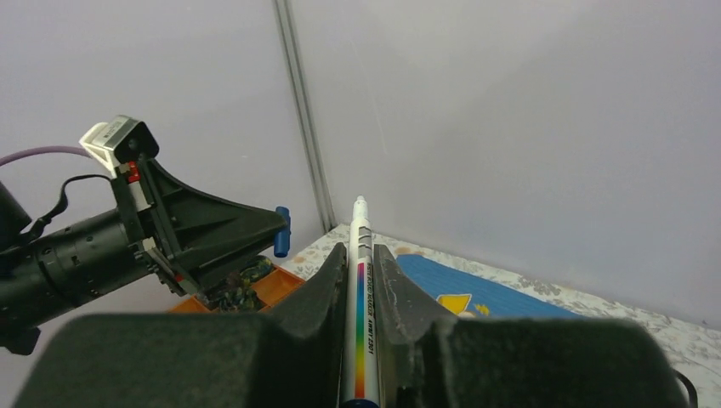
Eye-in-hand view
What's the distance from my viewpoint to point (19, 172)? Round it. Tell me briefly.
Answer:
The depth is 21 inches.
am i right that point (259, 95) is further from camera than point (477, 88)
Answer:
Yes
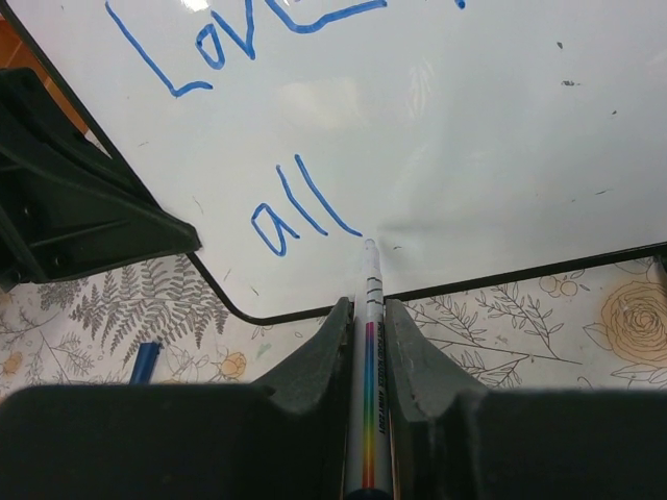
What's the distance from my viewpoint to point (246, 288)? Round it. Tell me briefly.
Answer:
The depth is 10 inches.
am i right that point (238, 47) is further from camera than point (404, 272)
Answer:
No
